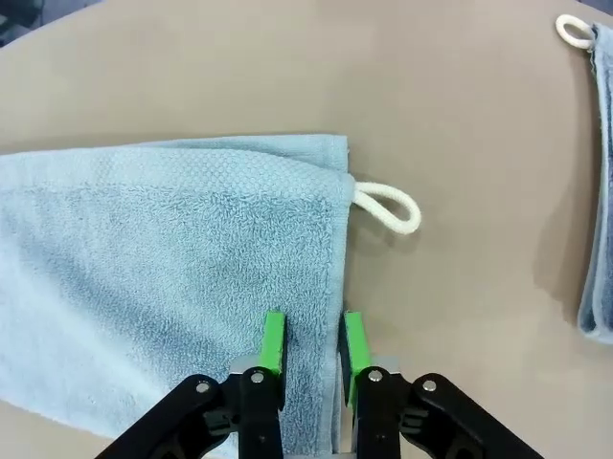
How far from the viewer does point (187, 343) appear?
0.147 m

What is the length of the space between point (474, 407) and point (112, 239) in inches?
6.16

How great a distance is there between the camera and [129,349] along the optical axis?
0.488 feet

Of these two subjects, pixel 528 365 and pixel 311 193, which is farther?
pixel 528 365

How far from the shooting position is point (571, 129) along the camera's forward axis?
138 mm

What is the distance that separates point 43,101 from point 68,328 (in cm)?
13.0

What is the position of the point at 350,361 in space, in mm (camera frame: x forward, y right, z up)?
(108, 14, -41)

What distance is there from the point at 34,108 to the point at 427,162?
21.9cm

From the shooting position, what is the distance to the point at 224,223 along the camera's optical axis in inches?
5.44

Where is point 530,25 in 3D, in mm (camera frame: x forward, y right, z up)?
(131, 117, 111)

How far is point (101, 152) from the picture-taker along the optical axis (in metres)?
0.138

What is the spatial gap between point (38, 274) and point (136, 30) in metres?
0.139

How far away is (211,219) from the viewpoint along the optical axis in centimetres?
13.8

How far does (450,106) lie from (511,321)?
11.1 centimetres

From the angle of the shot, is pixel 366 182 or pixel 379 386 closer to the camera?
pixel 379 386

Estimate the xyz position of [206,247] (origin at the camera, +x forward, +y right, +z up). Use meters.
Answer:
(0.141, -0.042, -0.005)

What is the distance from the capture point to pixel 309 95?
144mm

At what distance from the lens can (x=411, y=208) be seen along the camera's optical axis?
145 millimetres

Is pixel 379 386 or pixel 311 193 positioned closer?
pixel 379 386

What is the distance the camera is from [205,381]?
0.096 meters

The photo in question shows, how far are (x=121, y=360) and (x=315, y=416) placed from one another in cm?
10.0
